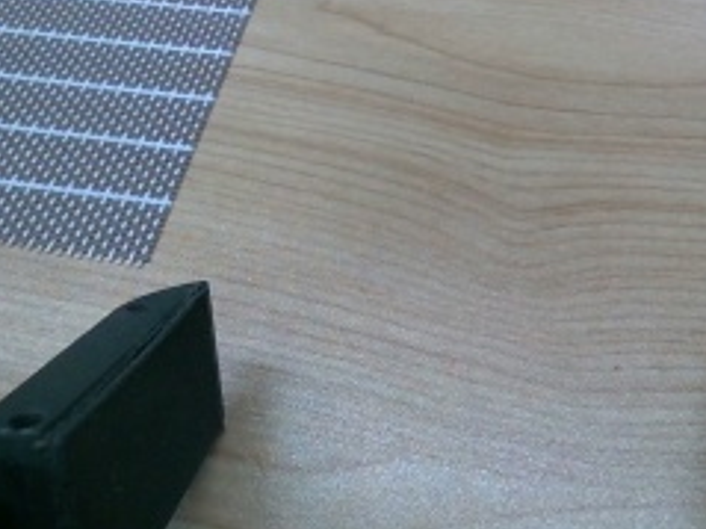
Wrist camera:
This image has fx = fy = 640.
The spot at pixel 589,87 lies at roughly 5.0 inches from the camera.
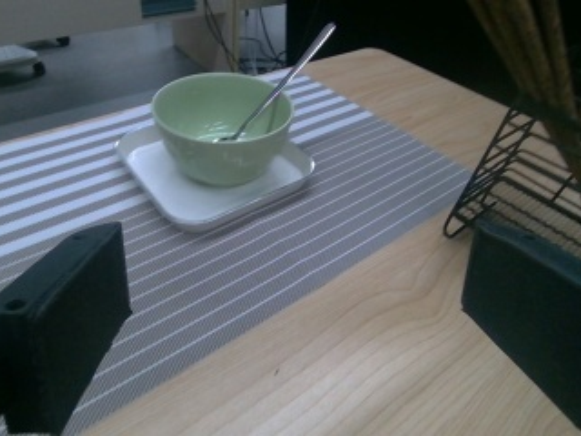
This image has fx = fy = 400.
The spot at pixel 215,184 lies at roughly 13.4 inches from the camera.
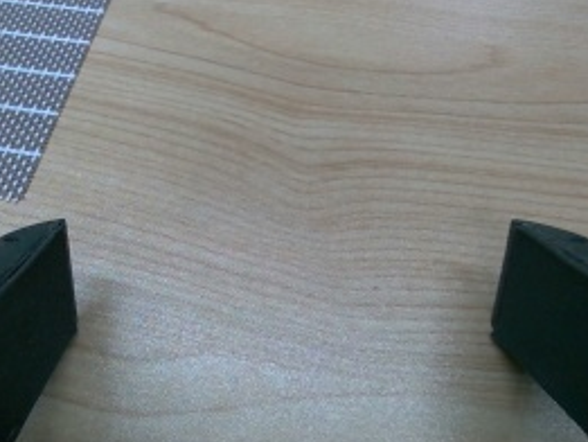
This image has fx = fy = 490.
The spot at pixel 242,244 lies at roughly 4.3 inches from the camera.
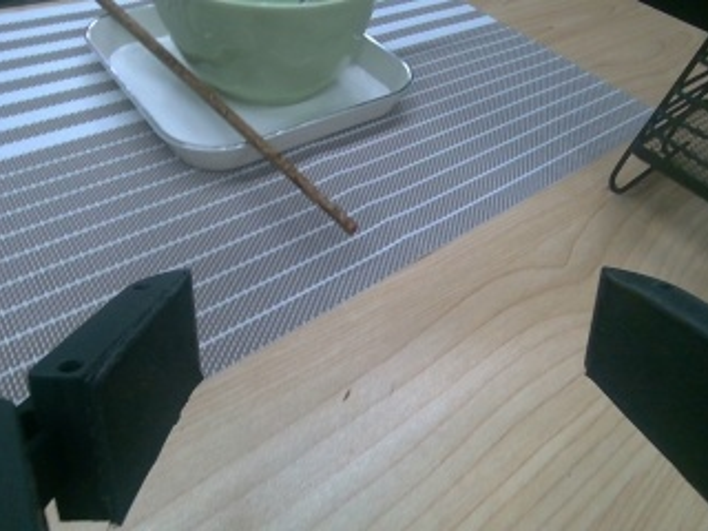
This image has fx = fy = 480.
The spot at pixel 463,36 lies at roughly 14.2 inches from the camera.
